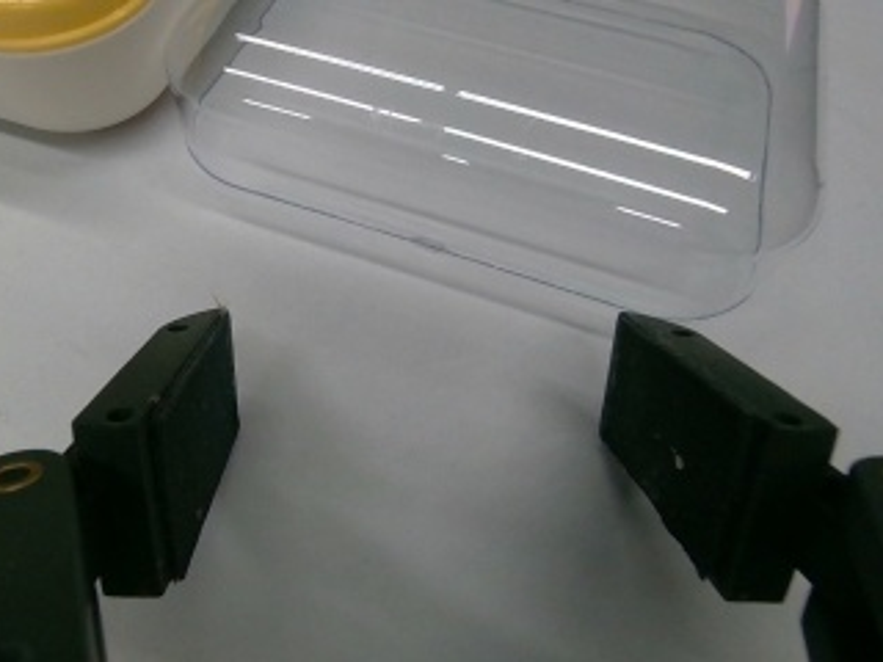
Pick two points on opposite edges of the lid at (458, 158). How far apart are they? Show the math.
Real size ~ 14.2 cm
Edge pixels: (197, 158), (812, 158)
Size in the image = 812 - 197 = 615 px
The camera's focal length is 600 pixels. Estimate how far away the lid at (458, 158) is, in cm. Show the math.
Distance = focal length * real size / size in the image = 600 * 14.2 / 615 = 13.9 cm
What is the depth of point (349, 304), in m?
0.117
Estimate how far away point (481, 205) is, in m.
0.129
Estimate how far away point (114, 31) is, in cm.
11.3
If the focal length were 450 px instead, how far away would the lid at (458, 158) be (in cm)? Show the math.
Distance = focal length * real size / size in the image = 450 * 14.2 / 615 = 10.4 cm
